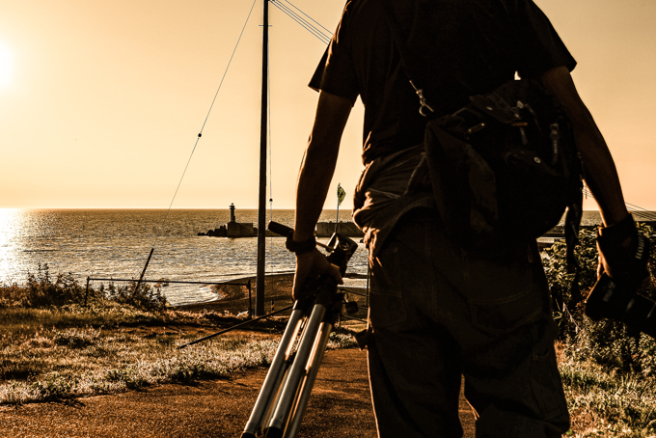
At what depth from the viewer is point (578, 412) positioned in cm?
516

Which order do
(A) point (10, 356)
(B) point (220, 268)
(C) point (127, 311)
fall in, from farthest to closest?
(B) point (220, 268) > (C) point (127, 311) > (A) point (10, 356)

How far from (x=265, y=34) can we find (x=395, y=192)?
17719mm

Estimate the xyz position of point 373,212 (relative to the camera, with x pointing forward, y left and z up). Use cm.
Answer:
(153, -12, 1)

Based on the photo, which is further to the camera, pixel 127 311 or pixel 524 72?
pixel 127 311

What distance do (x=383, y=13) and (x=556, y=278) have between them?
8838 mm

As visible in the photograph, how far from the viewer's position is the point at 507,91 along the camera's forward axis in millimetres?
1406

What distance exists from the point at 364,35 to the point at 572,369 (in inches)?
257

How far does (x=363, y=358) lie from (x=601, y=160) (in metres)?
7.46

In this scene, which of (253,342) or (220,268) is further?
(220,268)

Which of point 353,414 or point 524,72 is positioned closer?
point 524,72

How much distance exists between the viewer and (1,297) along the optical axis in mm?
16976

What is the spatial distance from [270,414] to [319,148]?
0.81m

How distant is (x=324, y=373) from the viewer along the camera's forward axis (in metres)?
7.24

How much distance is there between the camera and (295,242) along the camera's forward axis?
1.72m

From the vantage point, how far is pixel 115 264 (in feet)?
185

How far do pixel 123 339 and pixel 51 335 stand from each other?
1377mm

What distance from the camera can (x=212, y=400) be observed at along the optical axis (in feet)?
18.0

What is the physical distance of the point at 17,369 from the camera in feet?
23.1

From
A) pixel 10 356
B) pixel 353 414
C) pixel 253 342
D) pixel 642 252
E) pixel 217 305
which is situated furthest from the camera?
pixel 217 305

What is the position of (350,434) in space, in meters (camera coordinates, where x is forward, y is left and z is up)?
(4.51, -0.19, -1.84)

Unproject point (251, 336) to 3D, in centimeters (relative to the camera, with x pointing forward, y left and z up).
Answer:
(1222, 179, -272)

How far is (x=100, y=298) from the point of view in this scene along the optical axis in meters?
17.6
